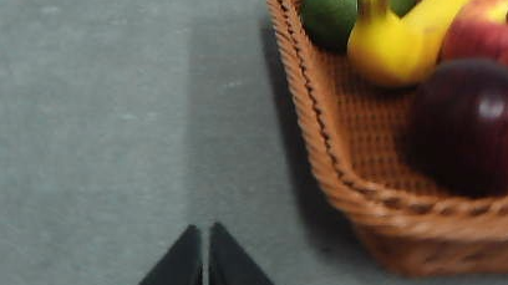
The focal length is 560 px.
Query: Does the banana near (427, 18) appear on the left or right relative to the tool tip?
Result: right
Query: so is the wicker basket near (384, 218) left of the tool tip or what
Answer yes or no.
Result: no
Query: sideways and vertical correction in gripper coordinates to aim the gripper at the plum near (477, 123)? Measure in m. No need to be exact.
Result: 0.12 metres to the right; 0.03 metres down
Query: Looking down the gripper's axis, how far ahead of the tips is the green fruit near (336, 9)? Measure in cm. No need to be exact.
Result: 29 centimetres
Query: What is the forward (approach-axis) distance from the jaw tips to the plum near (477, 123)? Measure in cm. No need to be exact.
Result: 14 centimetres
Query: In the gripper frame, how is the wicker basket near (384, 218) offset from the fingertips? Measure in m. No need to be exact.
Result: 0.06 metres to the right; 0.04 metres down; 0.08 metres forward
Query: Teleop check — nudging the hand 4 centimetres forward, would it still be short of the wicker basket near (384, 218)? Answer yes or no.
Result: yes
